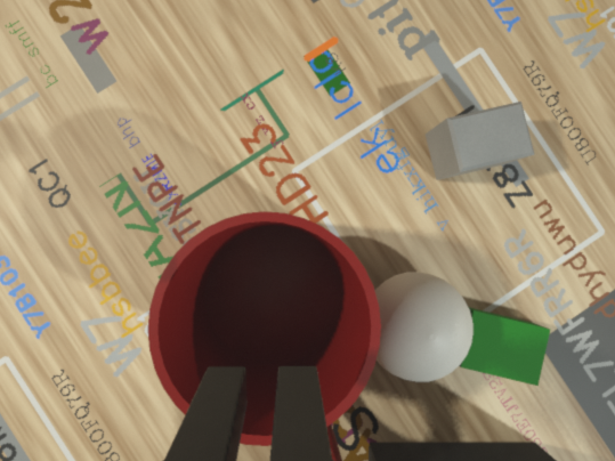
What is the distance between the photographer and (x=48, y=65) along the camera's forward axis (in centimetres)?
21.5

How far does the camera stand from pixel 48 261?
0.215 m

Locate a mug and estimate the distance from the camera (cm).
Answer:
(266,315), 21.4 cm

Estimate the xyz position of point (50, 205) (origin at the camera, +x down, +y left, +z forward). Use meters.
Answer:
(-0.012, 0.120, 0.215)

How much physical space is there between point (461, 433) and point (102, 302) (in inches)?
7.07

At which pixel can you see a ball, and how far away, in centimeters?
(422, 326), 17.6 centimeters

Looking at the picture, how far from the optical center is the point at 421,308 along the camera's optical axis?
0.584 ft

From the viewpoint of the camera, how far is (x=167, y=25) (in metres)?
0.217

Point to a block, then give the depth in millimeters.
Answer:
(507,347), 208 millimeters

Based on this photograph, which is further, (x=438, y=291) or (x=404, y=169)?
(x=404, y=169)

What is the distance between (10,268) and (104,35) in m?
0.118

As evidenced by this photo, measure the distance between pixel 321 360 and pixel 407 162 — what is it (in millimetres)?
100

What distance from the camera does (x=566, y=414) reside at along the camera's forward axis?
0.223 m

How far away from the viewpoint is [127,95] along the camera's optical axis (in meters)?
0.217

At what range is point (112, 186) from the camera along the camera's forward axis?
0.709 ft

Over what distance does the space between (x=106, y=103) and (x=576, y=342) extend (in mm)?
251

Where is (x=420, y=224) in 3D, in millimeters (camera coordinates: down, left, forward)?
(-3, -54, 221)

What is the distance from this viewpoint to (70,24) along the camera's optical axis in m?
0.216

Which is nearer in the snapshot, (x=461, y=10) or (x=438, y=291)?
(x=438, y=291)
